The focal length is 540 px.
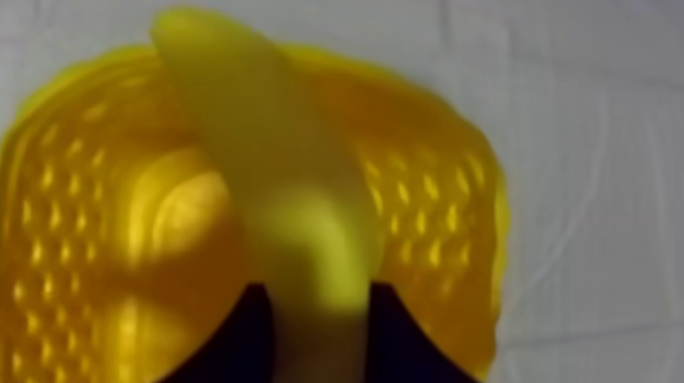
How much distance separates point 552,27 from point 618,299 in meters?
0.18

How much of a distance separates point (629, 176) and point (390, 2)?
19.3 centimetres

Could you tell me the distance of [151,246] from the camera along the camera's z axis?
0.815 ft

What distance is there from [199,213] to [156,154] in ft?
0.12

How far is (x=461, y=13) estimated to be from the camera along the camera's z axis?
306 mm

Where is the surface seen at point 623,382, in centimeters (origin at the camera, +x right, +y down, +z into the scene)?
(19.1, 12.8, 31.3)

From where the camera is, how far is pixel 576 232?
311mm

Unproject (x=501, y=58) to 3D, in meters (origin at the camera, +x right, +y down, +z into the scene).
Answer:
(0.096, -0.080, 0.309)

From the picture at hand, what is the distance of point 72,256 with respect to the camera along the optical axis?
196mm

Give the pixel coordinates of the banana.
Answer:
(272,204)

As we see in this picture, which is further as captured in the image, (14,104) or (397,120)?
(14,104)

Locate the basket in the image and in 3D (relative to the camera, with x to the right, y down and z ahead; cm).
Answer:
(52, 303), at (-11.4, 4.3, 18.7)

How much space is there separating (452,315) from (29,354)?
170mm

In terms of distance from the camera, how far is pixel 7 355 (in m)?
0.16

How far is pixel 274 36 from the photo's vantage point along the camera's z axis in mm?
281

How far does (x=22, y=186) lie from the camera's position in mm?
162

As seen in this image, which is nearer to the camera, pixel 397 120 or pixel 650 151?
pixel 397 120

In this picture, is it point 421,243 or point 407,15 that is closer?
point 421,243

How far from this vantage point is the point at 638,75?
0.33 metres
